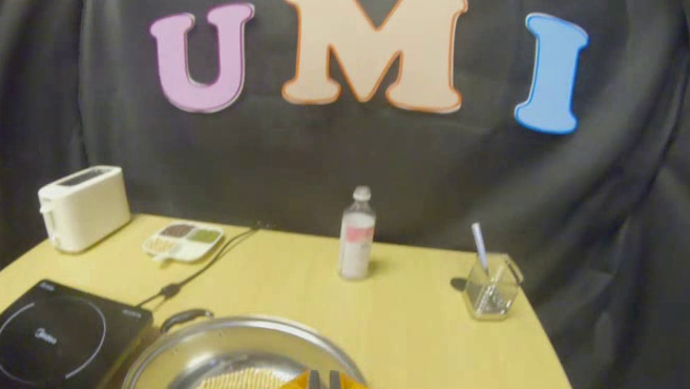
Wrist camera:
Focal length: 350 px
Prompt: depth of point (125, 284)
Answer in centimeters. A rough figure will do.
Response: 51 centimeters.

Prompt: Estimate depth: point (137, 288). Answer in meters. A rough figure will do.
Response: I'd say 0.51 meters.

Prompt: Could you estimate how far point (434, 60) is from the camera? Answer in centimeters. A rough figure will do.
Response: That's 64 centimeters.

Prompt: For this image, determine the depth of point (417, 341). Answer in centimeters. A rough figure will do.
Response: 47 centimeters or so.

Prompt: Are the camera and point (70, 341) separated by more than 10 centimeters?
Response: Yes.

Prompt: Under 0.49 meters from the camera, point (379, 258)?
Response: No.

